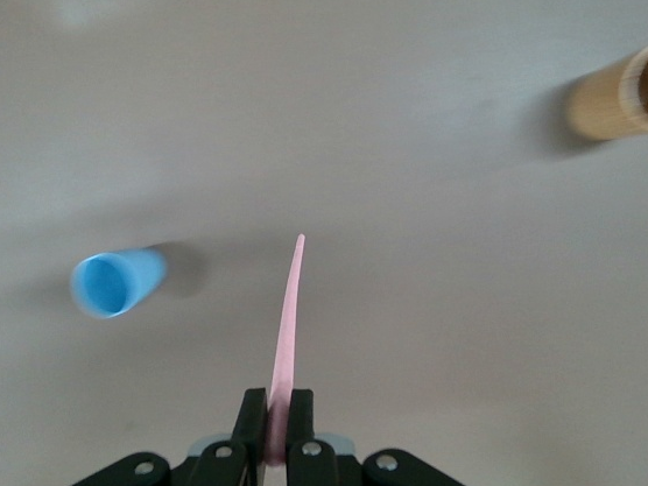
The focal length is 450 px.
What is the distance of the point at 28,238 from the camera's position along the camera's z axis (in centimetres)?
65.1

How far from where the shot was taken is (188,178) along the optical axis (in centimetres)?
60.7

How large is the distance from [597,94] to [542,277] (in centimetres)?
22.2

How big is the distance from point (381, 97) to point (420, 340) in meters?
0.322

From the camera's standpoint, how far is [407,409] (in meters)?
0.633

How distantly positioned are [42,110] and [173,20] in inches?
8.90

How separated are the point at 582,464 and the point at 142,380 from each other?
637 mm

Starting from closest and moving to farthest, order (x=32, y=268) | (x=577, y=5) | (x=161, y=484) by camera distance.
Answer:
(x=161, y=484)
(x=577, y=5)
(x=32, y=268)

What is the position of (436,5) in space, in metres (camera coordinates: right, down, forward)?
(0.132, -0.280, 0.535)

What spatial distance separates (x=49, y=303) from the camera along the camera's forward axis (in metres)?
0.667

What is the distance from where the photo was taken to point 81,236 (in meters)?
0.640

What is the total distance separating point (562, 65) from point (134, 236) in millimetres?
588

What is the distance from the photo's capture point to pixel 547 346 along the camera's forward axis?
1.949 feet

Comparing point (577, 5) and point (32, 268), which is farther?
point (32, 268)

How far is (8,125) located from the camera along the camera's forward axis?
62.1 centimetres

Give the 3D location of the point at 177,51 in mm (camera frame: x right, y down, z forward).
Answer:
(-190, -248, 578)

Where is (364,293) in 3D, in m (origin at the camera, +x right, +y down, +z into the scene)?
(0.054, 0.068, 0.609)

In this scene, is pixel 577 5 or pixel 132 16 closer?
pixel 577 5

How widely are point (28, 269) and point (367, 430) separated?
0.559 m

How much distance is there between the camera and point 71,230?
0.640 meters

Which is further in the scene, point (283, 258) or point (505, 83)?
point (283, 258)

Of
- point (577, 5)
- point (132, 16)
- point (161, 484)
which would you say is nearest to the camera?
point (161, 484)

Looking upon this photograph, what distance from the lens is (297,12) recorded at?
0.554 m
